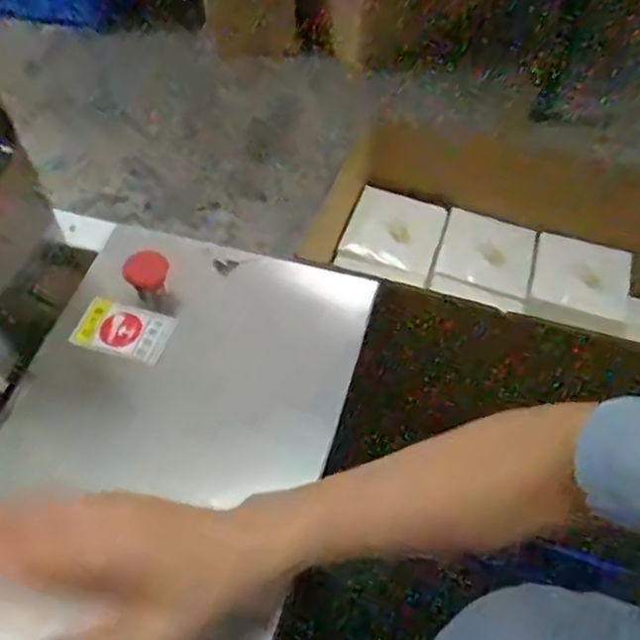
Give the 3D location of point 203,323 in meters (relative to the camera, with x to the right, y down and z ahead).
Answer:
(-0.111, 0.003, 0.640)

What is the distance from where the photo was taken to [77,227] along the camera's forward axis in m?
0.643

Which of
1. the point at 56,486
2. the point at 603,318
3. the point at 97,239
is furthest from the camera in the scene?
the point at 603,318

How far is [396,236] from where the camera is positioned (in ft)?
2.816

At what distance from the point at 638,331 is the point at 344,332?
0.398 m

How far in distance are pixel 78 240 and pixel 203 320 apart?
0.466 feet

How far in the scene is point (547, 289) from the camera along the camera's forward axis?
82.4 cm

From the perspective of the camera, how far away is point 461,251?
2.798 ft

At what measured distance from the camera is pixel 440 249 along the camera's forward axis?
0.850 m

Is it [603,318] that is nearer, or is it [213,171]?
[213,171]

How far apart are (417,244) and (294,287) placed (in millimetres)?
269

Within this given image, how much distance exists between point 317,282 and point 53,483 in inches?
11.65

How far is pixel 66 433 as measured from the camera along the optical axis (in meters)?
0.593

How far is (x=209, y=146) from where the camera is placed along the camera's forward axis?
0.641 m

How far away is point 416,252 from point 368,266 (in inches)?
2.51

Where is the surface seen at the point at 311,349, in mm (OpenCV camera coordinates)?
(-8, 29, 659)

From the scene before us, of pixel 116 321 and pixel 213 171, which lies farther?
pixel 213 171

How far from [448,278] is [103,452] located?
0.467 m

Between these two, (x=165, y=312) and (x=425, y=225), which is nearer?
(x=165, y=312)

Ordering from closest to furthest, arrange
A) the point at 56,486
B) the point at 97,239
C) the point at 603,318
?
the point at 56,486 < the point at 97,239 < the point at 603,318

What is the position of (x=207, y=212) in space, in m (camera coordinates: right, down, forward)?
(-0.116, -0.111, 0.695)

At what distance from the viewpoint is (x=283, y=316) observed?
0.650 meters

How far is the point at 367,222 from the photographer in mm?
838
